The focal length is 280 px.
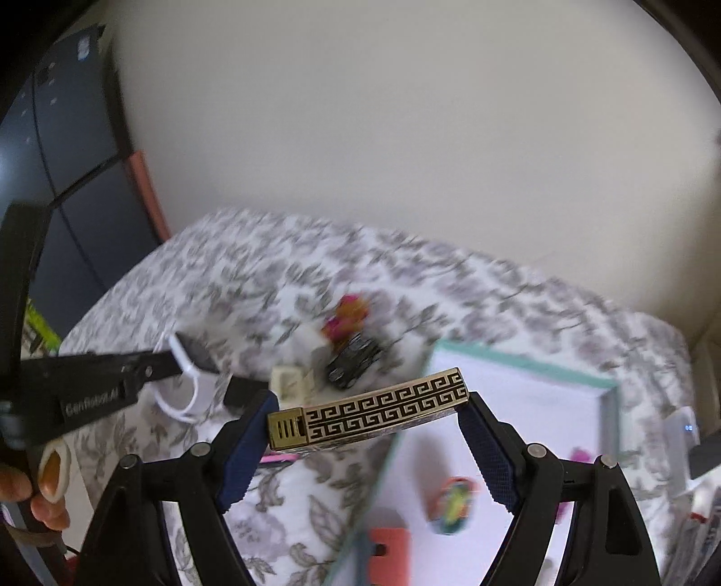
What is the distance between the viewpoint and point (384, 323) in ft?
1.152

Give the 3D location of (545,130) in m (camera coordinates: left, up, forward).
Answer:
(-0.256, 0.267, 0.264)

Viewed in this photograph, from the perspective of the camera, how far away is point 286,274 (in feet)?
1.473

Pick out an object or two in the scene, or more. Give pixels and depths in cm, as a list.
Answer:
- watch [189, 387]: 14.3 cm

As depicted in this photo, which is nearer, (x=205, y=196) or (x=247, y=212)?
(x=247, y=212)

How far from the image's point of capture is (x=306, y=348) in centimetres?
28.9

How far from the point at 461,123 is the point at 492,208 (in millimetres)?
146

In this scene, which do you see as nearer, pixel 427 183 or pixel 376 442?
pixel 376 442

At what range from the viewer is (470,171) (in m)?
0.372

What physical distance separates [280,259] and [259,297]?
0.338 ft

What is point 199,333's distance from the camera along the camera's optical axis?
14.69 inches

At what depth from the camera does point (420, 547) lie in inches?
6.66

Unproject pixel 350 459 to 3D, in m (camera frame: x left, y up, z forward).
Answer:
(0.014, -0.133, 0.237)

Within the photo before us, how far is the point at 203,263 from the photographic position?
52.6 centimetres

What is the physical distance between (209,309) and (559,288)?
0.566 meters

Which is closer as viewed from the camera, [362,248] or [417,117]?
[417,117]

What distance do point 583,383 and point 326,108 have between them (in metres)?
0.604

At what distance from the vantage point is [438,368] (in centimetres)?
29.2
